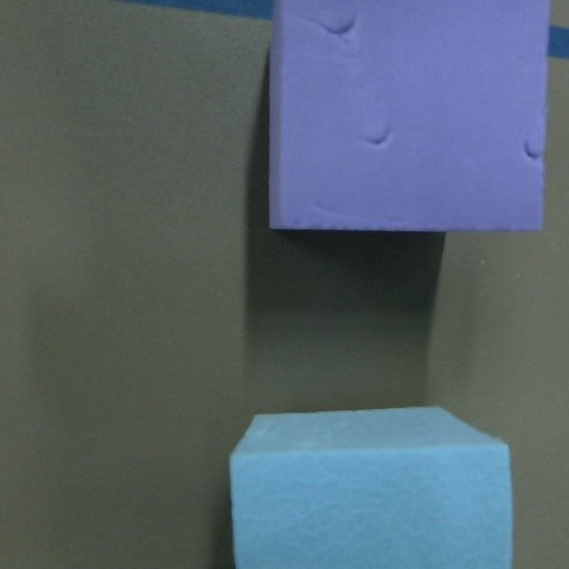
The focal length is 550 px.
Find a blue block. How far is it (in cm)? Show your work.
Position in the image: (394, 488)
Endpoints: (232, 488), (510, 488)
Apparent span = 510 - 232 = 278 px
Physical span ~ 6.3 cm
Depth = focal length * physical span / apparent span = 550 * 6.3 / 278 = 12.5 cm
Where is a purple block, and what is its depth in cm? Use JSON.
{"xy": [409, 101], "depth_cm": 12.1}
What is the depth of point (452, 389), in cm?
19.2
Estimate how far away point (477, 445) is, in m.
0.126
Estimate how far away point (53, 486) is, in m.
0.177
